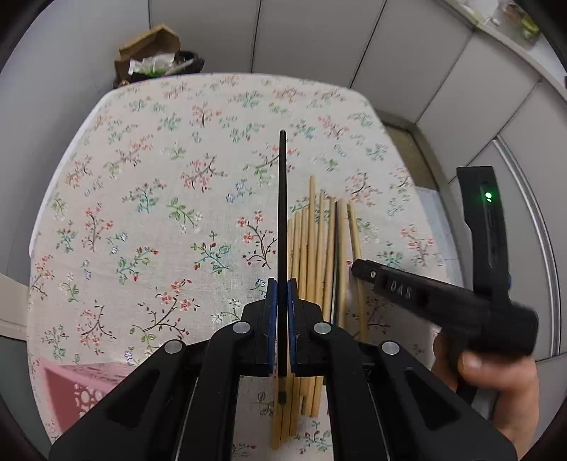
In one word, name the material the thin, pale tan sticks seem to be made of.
Wood
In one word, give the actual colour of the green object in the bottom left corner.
Pink
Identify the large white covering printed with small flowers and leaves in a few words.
A floral tablecloth
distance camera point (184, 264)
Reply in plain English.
The estimated depth of point (184, 264) from the camera is 19.4 cm.
